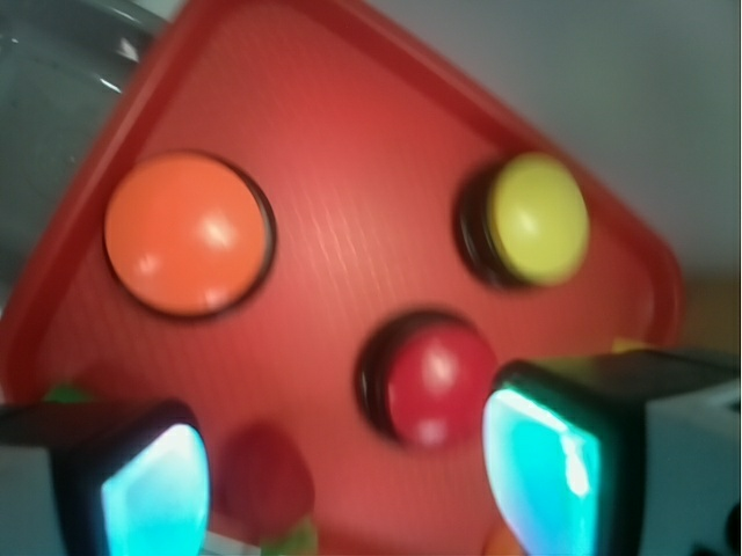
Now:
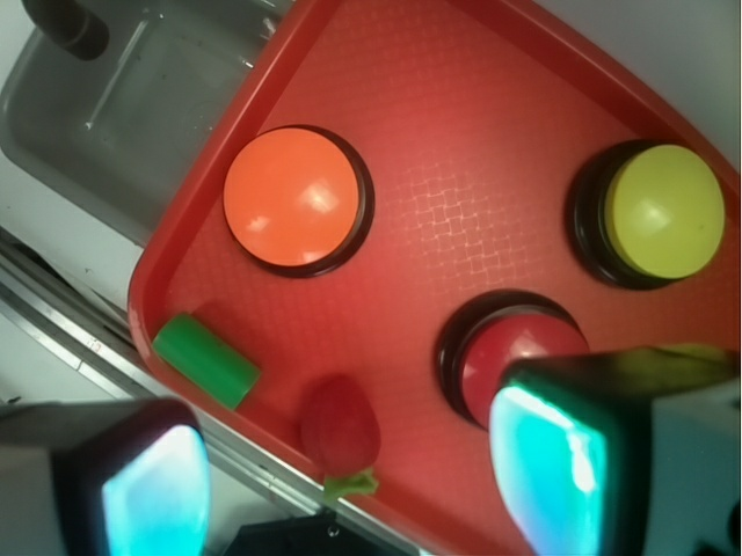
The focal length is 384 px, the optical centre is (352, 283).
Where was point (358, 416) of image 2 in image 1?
[289, 462]
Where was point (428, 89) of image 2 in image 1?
[317, 115]
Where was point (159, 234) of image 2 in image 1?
[22, 289]
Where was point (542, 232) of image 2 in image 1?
[437, 246]
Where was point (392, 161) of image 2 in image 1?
[288, 187]
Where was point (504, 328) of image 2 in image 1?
[420, 346]
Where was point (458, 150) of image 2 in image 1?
[352, 173]
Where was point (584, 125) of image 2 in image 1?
[461, 146]
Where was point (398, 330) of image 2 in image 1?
[315, 361]
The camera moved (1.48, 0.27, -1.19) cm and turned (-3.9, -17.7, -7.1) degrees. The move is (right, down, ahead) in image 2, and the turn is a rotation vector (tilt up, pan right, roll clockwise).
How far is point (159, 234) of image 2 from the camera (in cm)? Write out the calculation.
Same point in image 1: (22, 289)
Lens distortion: too large to triangulate
Estimated depth ≈ 20.9 cm
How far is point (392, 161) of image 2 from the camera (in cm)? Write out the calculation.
Same point in image 1: (288, 187)
Lens distortion: small
Corrected for the turn = (288, 187) rotated by (3.9, 17.7, 7.1) degrees = (422, 159)
Disparity in x = 422 − 392 = 30 px
Pixels from centre = 422 − 352 = 70 px
Depth = (focal length × move right − pixels from centre × move ahead) ÷ disparity = (384 × 1.48 − 70 × (-1.19)) ÷ 30 = (568.32 − (-83.3)) ÷ 30 = 651.62 ÷ 30 = 21.7 cm
